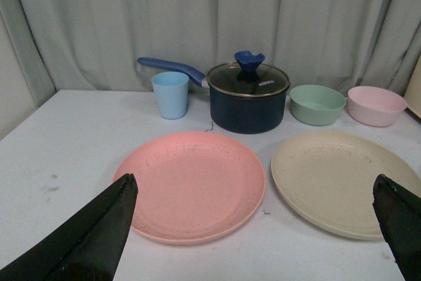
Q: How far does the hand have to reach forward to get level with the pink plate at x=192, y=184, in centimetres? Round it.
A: 26 centimetres
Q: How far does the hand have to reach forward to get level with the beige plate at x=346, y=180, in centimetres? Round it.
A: 27 centimetres
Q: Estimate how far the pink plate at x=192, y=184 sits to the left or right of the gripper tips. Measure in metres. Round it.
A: 0.06 metres to the left
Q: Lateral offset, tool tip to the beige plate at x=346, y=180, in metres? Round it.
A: 0.19 metres to the right
